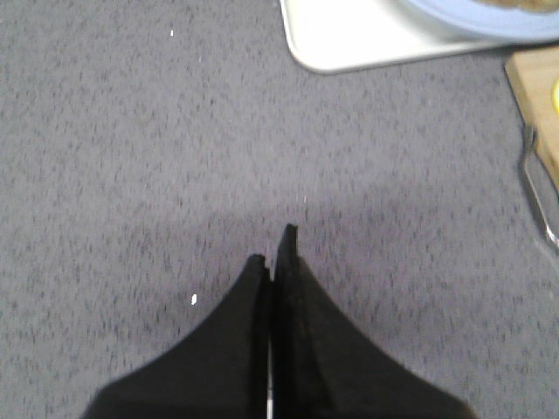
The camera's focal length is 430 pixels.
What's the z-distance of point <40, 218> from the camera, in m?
Looks like 0.332m.
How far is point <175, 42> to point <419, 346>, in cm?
About 31.3cm.
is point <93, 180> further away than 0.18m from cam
Yes
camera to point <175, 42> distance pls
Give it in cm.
The camera is 37.9cm from point <175, 42>.
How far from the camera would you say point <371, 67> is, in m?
I'd say 0.357m.
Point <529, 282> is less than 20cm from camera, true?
No
